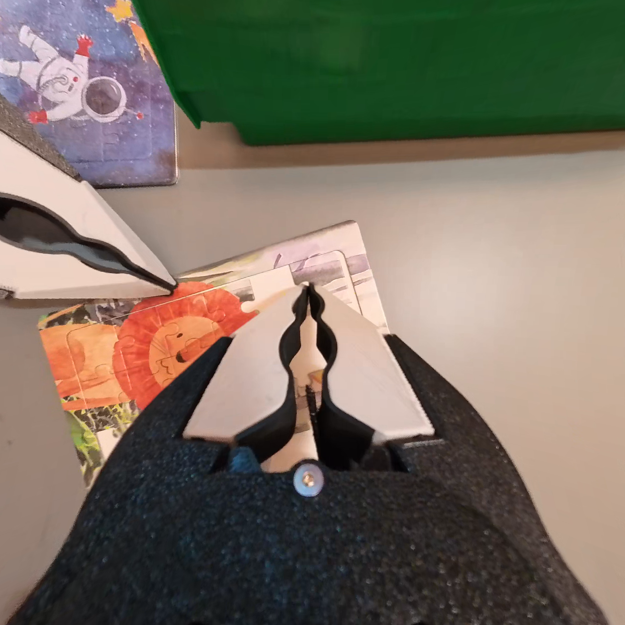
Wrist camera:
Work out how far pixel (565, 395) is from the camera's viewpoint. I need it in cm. Pixel (565, 395) sits about 15.9 cm away.
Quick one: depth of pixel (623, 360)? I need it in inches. Approximately 6.2 in.
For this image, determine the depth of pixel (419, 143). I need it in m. About 0.162 m from the camera.
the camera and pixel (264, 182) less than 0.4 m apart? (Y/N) Y
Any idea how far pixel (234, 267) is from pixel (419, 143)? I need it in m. ~0.138 m
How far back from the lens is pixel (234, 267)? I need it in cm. Depth: 16.7 cm.
